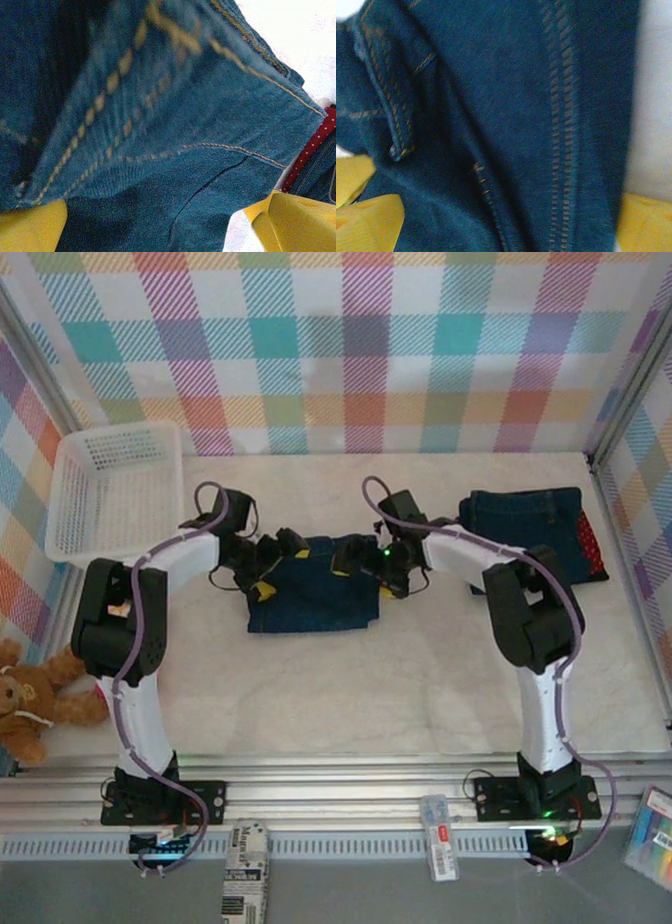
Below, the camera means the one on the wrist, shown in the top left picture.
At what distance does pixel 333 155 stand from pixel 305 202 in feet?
1.108

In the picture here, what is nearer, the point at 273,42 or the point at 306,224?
the point at 306,224

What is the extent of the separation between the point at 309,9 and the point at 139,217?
0.219 metres

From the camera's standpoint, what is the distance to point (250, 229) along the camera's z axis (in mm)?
392

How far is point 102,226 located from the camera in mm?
113

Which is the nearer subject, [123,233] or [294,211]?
[294,211]

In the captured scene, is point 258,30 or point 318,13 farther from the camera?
point 318,13

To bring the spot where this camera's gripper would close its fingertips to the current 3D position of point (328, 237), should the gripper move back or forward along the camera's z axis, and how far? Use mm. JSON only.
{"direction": "back", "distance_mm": 32}

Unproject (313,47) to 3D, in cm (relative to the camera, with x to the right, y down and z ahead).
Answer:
(15.7, -8.5, 21.6)

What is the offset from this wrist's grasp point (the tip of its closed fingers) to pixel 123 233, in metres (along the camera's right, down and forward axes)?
(-0.025, 0.026, 0.025)

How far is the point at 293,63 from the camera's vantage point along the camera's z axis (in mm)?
205

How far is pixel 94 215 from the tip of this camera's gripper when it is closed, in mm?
44

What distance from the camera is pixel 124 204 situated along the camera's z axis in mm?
114

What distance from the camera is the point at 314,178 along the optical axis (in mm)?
347

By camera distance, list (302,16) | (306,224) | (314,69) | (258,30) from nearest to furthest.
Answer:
(306,224)
(258,30)
(302,16)
(314,69)

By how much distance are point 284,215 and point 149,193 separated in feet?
0.220

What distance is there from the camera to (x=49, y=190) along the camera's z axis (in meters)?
0.073

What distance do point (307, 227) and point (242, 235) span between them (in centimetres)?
36.8

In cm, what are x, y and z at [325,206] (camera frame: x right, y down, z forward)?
(6.0, 3.0, 7.6)

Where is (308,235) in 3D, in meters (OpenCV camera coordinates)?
(0.049, 0.037, 0.069)

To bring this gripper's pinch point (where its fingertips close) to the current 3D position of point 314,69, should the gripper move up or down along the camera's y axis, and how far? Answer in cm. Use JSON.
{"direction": "up", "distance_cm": 10.4}

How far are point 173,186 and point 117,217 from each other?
3.5 centimetres

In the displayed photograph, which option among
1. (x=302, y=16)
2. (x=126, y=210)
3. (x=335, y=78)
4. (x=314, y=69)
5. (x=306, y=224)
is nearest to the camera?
(x=306, y=224)

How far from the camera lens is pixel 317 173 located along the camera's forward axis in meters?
0.345

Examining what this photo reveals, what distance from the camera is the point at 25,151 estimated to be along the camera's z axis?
67mm

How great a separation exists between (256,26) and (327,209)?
124 millimetres

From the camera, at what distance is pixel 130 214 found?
116mm
